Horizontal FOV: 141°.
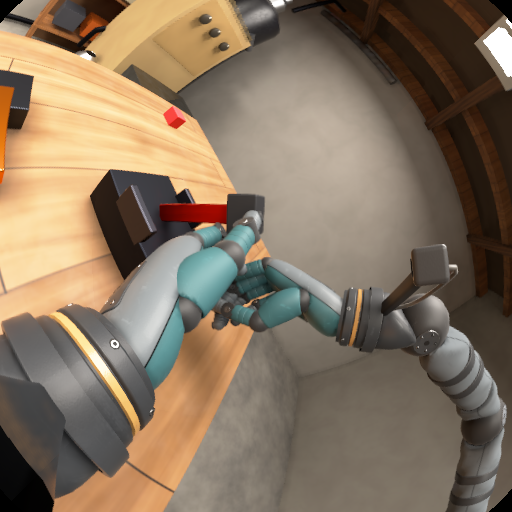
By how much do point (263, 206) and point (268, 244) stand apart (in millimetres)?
1987

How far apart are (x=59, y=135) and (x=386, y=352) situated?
300.2 centimetres

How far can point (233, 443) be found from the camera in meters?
1.005

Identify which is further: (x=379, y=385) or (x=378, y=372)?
(x=378, y=372)

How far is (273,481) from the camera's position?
1000mm

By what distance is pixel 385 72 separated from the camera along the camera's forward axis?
4.360 ft

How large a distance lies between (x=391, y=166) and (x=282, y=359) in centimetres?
251.4

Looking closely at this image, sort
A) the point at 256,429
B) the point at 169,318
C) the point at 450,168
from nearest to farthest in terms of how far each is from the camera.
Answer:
1. the point at 169,318
2. the point at 256,429
3. the point at 450,168

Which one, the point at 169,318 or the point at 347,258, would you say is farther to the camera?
the point at 347,258

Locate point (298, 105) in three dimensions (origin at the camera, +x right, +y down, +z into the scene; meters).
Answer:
(0.444, -1.572, 1.755)

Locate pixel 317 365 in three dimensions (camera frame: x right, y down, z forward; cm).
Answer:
(81.2, 144.6, 241.4)

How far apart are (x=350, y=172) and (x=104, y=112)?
207.5 cm

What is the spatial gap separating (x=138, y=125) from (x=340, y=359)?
2.890 m

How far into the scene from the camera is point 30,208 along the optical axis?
107 mm

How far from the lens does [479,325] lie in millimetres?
1294

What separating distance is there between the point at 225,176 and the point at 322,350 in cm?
239.5

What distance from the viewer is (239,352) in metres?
0.325

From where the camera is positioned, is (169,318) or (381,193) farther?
(381,193)

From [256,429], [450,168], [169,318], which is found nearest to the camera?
[169,318]

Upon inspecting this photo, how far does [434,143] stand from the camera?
1.466m

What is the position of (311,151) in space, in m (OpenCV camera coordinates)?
(0.555, -1.046, 1.859)

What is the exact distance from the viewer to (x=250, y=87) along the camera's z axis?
180.0cm

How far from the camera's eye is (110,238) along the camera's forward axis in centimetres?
18.4
